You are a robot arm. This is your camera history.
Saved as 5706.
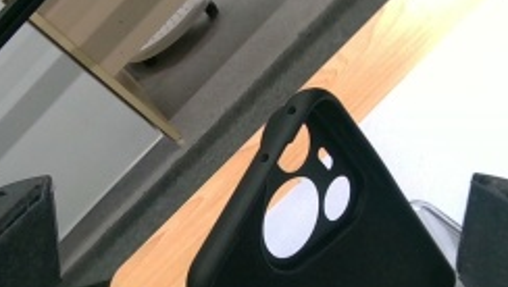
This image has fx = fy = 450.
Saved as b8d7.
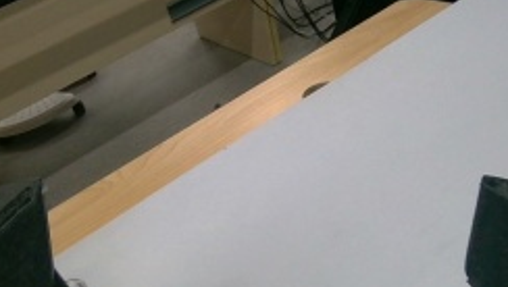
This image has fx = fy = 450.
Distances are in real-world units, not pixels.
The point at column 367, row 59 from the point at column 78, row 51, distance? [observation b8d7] That's roughly 1.053 m.
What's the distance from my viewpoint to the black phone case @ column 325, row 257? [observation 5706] Looks like 0.166 m.
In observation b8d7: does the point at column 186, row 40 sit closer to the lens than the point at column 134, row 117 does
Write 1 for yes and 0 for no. 0
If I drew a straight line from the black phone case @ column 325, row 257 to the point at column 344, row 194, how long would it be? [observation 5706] They're about 0.157 m apart.
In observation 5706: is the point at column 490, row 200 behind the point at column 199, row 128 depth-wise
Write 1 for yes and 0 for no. 0
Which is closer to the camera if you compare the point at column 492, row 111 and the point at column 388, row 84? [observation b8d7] The closer one is the point at column 492, row 111.
